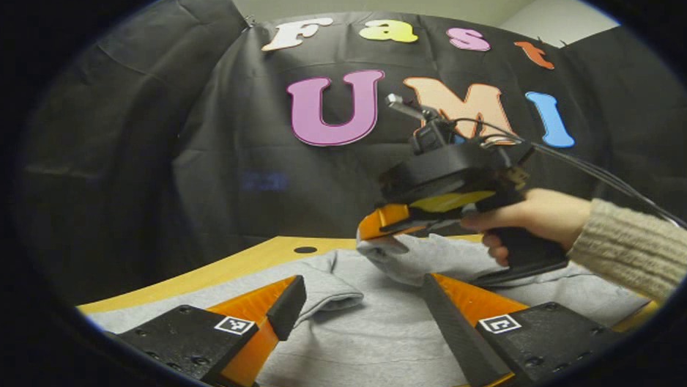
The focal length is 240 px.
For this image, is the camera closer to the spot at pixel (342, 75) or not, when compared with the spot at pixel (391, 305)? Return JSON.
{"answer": false}
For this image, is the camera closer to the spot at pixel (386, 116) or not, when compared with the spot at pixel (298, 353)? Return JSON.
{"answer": false}
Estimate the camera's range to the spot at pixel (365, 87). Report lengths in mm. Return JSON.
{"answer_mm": 668}
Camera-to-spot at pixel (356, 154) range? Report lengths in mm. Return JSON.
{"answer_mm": 674}
